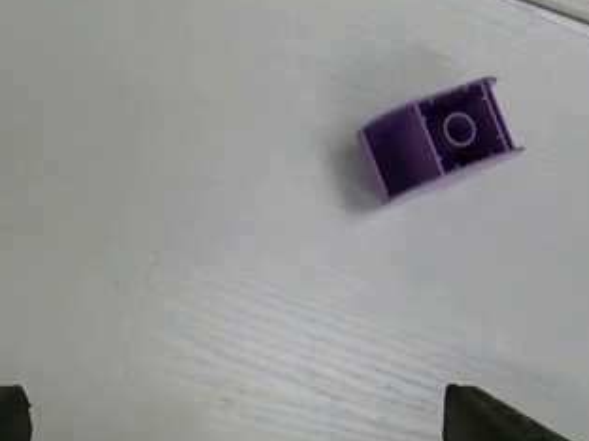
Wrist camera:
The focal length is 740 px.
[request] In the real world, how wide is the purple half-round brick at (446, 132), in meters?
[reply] 0.034m wide.
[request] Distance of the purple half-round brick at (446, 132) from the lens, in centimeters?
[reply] Maybe 30.3cm.
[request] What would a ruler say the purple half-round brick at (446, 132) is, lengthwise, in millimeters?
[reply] around 55mm
